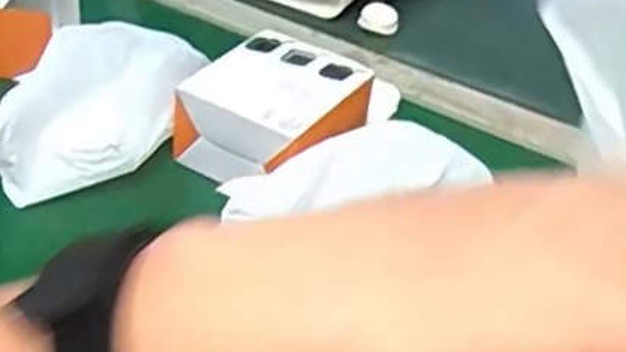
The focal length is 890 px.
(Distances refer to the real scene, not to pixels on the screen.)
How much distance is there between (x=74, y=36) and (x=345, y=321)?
519mm

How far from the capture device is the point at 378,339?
0.19 m

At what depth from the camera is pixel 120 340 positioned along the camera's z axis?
201 mm

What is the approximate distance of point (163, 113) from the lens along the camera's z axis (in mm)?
631

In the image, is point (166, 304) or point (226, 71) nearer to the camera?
point (166, 304)

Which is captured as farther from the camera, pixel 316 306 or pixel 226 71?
pixel 226 71

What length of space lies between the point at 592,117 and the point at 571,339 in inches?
3.56

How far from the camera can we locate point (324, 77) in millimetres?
642

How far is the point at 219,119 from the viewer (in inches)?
23.23

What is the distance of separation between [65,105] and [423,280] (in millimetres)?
463

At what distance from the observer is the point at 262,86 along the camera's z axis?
2.027ft

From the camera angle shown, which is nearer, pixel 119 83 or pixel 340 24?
pixel 119 83

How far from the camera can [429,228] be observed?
206mm

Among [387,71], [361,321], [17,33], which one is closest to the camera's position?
[361,321]

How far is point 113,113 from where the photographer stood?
62.3 centimetres

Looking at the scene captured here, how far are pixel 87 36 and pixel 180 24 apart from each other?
250mm

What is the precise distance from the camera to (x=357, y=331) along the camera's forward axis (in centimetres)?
19.1

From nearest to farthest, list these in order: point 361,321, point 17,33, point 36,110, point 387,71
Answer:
point 361,321, point 36,110, point 17,33, point 387,71

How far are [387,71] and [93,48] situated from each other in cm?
25.8

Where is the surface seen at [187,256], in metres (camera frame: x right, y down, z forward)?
(-0.030, 0.020, 0.213)

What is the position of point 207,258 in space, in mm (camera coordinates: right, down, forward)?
(-25, 20, 212)

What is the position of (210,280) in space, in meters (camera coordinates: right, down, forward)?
(-0.024, 0.025, 0.208)

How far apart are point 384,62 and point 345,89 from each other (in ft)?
0.52
